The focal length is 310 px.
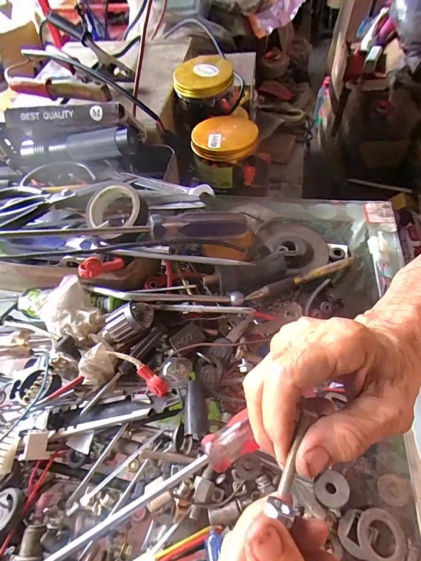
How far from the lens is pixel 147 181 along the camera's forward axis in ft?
1.104

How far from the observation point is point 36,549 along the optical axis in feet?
0.635

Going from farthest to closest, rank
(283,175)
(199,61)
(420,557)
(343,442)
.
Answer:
(283,175)
(199,61)
(420,557)
(343,442)

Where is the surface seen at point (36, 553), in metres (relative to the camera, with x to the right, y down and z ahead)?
(-0.117, 0.184, 0.192)

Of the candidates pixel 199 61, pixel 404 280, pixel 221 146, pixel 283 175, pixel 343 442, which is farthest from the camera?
pixel 283 175

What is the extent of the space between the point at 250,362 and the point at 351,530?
13.2 cm

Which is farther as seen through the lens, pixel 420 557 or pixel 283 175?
pixel 283 175

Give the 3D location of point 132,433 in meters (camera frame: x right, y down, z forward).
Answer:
(-0.064, 0.126, 0.243)

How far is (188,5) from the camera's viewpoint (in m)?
0.712

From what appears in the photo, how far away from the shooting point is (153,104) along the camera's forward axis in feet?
1.396

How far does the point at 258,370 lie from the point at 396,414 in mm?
70

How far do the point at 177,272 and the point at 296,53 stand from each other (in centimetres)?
89.3

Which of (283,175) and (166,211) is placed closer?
(166,211)

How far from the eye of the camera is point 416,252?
1127 mm

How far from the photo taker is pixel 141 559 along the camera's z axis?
0.189m

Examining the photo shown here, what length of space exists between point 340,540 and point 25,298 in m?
0.325

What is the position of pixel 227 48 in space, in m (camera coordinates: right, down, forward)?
(0.038, -0.541, 0.751)

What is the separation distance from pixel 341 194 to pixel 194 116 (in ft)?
4.079

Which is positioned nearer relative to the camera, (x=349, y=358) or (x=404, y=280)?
(x=349, y=358)

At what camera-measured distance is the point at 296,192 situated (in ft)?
1.990

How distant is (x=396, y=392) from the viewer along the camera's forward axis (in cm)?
16.2

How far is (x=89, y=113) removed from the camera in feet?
1.097

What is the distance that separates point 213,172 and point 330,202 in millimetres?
154
